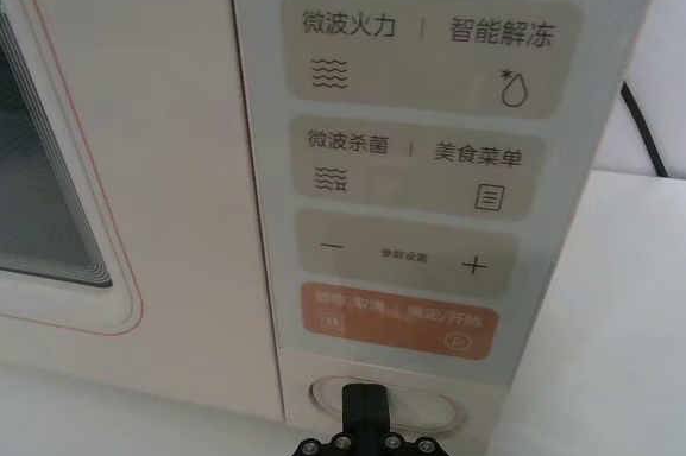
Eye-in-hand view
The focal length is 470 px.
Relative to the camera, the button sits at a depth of 168 millimetres.
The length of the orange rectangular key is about 58 millimetres.
